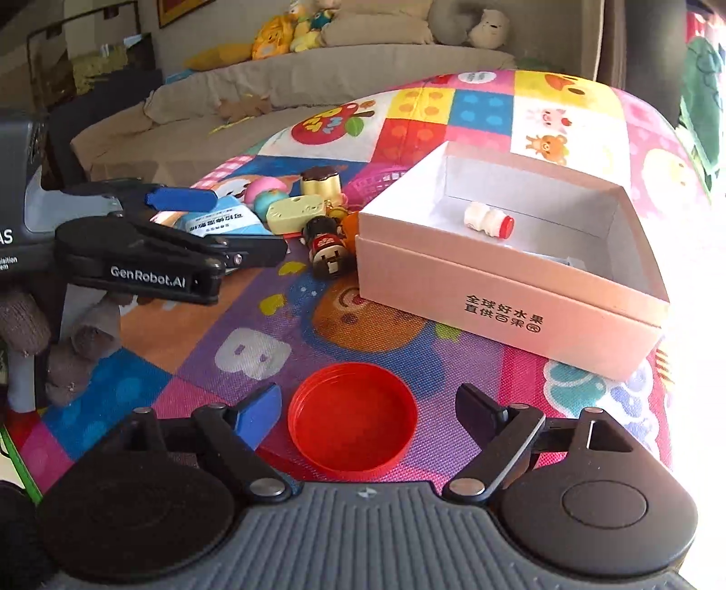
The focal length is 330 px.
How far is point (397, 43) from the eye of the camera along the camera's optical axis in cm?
99.6

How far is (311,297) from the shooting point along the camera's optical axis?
9.88 inches

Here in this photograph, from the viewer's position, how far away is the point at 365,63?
42.40 inches

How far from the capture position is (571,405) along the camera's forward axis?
170 millimetres

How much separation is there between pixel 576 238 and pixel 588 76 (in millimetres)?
644

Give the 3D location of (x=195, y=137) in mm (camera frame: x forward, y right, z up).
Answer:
(1159, -722, 710)

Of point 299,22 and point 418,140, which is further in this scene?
point 299,22

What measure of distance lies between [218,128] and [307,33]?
1.982ft

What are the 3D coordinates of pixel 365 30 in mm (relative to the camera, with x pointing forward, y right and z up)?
(1007, -10, 1091)

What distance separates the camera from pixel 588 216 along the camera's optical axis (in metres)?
0.292

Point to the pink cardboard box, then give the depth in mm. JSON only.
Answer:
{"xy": [508, 313], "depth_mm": 190}

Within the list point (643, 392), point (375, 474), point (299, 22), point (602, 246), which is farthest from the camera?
point (299, 22)

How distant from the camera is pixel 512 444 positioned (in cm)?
7.1

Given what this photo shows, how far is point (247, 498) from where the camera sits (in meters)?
0.053

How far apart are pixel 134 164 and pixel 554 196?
160.1 centimetres

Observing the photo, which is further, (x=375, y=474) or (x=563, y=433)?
(x=375, y=474)

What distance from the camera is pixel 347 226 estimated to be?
0.926 ft

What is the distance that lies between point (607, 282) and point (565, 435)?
0.110m

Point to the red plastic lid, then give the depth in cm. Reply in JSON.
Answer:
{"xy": [353, 412], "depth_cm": 17.6}

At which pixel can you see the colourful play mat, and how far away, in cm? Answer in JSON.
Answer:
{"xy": [454, 363], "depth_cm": 20.1}
